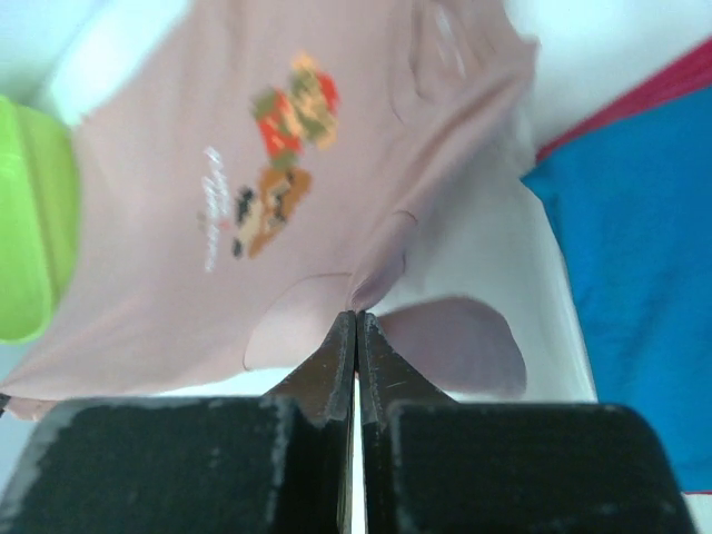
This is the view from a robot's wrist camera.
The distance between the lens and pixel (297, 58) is 41.6 centimeters.
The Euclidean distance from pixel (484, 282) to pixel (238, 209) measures 27.3 centimeters.
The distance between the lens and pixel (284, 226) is 43.5 centimeters.
